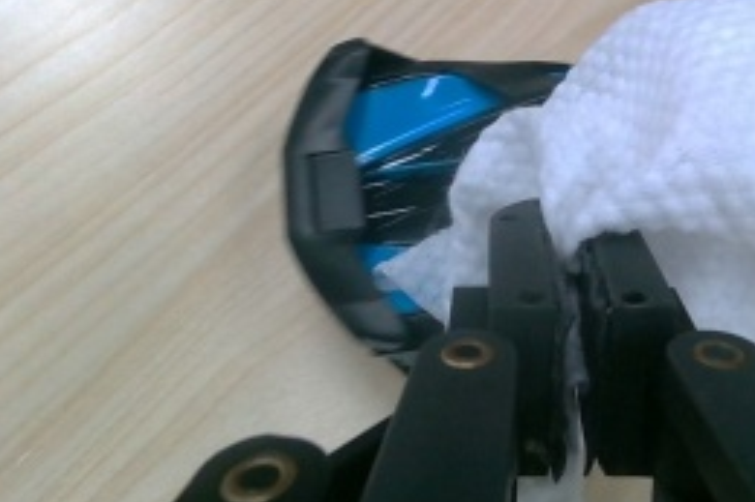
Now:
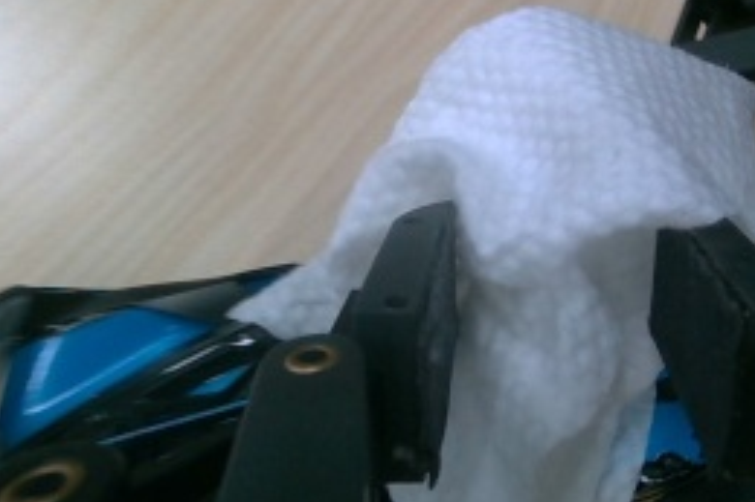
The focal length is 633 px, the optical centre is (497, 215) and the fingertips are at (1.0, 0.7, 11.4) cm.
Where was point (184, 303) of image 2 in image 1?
[484, 76]
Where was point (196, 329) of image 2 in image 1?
[493, 101]
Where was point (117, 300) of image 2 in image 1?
[429, 67]
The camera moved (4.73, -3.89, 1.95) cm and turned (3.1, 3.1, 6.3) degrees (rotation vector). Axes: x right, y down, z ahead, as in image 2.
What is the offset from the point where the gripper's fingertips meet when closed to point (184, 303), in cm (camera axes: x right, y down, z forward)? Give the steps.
Same point in image 1: (484, 76)
Lens distortion: small
With the camera's turn undone = (484, 76) rotated by (-3.1, -3.1, -6.3) degrees = (437, 115)
Shift in x = 437 - 184 = 253 px
Pixels from centre = 437 - 497 = -60 px
Depth = (focal length * move right - pixels from centre * move ahead) / shift = (633 * 4.73 - (-60) * 1.95) / 253 = (2994.09 - (-117)) / 253 = 3111.09 / 253 = 12.3 cm
Right of the camera = (x - centre x) * depth / focal length = (184 - 497) * 12.3 / 633 = -6.1 cm
Down from the camera = (y - centre y) * depth / focal length = (303 - 215) * 12.3 / 633 = 1.7 cm
Offset = (right, down, depth) - fingertips = (-6.1, 1.7, 12.3) - (1.0, 0.7, 11.4) = (-7.1, 1.0, 0.9) cm
Between the fingers? no
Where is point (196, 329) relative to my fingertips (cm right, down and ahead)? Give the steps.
Same point in image 1: (493, 101)
Lens distortion: small
With the camera's turn undone = (493, 101) rotated by (-3.1, -3.1, -6.3) degrees = (448, 139)
Shift in x = 448 - 196 = 252 px
Pixels from centre = 448 - 497 = -49 px
Depth = (focal length * move right - pixels from centre * move ahead) / shift = (633 * 4.73 - (-49) * 1.95) / 252 = (2994.09 - (-95.55)) / 252 = 3089.64 / 252 = 12.3 cm
Right of the camera = (x - centre x) * depth / focal length = (196 - 497) * 12.3 / 633 = -5.8 cm
Down from the camera = (y - centre y) * depth / focal length = (329 - 215) * 12.3 / 633 = 2.2 cm
Offset = (right, down, depth) - fingertips = (-5.8, 2.2, 12.3) - (1.0, 0.7, 11.4) = (-6.8, 1.5, 0.9) cm
Between the fingers? no
